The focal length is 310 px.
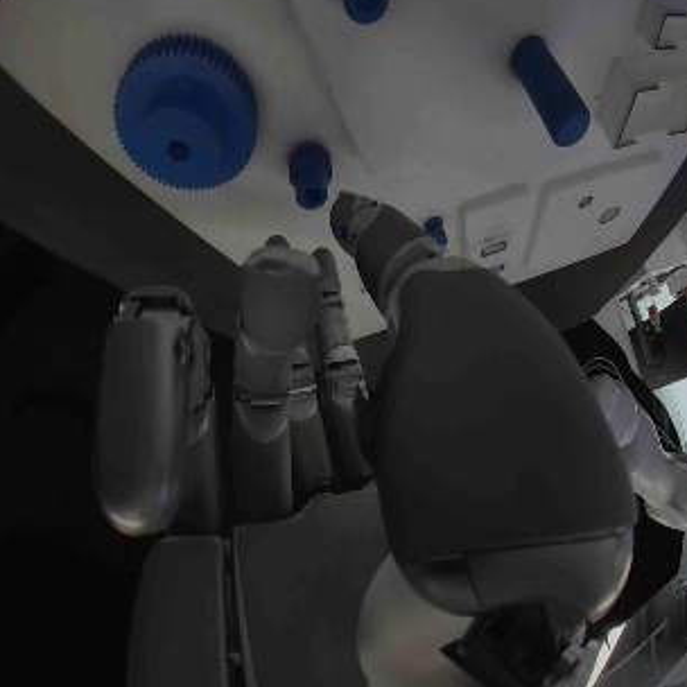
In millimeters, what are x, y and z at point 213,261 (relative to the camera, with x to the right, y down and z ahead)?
(-98, -47, 213)

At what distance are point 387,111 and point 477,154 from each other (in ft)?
0.230

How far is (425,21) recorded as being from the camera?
7.7 cm

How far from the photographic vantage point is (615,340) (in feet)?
3.808

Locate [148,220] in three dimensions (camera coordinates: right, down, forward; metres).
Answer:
(-0.125, -0.058, 0.164)

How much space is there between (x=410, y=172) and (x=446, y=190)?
0.032 metres

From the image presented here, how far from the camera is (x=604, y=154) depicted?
0.468ft

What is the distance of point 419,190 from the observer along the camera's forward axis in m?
0.172

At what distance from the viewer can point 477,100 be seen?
0.346 feet

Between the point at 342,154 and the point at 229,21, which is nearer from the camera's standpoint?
the point at 229,21

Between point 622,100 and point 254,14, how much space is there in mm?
179

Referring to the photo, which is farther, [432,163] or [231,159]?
[432,163]

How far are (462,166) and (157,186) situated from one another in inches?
6.87

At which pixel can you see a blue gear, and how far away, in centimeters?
(184, 107), 8.9 centimeters

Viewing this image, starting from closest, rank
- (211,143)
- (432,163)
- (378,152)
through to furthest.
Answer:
(211,143) → (378,152) → (432,163)

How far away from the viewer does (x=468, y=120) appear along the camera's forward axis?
117mm

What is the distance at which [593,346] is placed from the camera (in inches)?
45.99

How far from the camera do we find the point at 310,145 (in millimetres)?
135
